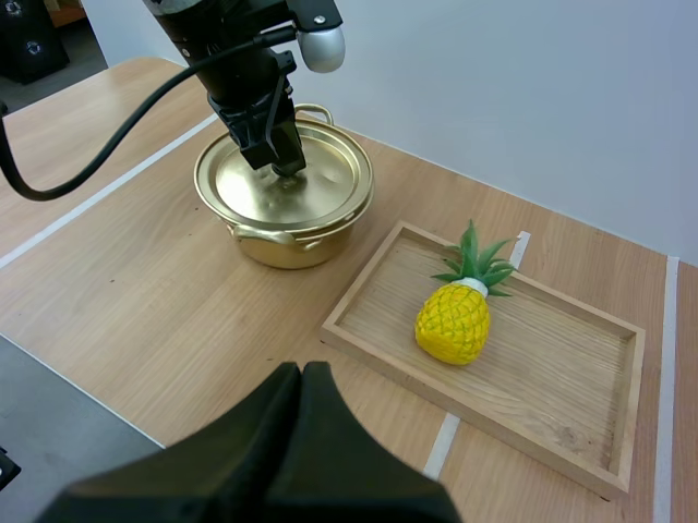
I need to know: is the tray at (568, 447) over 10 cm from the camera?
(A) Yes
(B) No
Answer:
(A)
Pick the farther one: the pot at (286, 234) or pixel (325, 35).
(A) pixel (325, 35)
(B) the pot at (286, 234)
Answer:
(B)
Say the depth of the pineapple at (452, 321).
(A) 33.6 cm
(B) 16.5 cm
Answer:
(A)
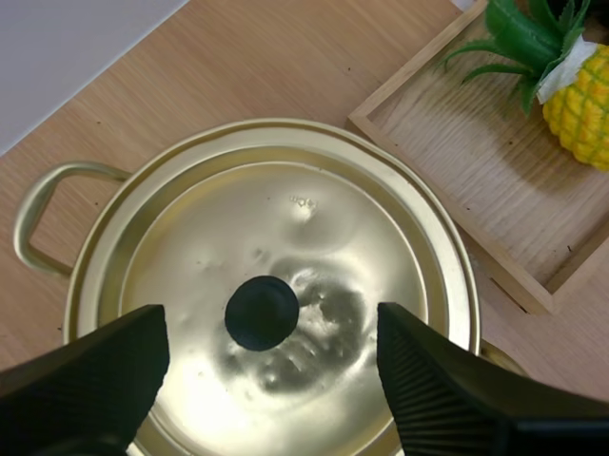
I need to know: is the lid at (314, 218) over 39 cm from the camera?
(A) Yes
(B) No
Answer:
(B)
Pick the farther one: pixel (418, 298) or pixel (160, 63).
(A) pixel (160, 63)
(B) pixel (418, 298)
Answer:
(A)
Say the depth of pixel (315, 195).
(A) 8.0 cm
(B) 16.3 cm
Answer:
(B)
